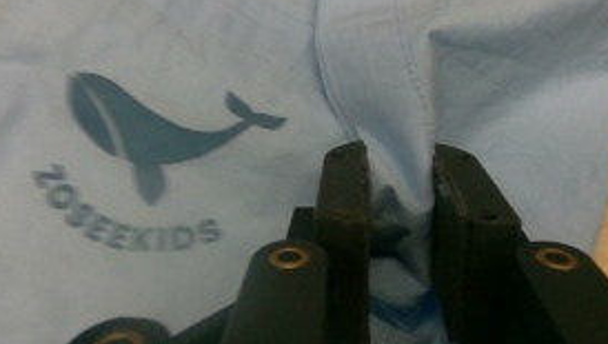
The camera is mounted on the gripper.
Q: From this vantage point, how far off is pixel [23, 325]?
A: I'd estimate 91 mm.
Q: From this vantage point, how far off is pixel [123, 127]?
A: The depth is 100 mm.
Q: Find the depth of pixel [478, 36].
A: Around 108 mm.
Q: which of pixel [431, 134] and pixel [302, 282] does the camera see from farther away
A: The more distant is pixel [431, 134].
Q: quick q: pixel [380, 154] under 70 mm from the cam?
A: No
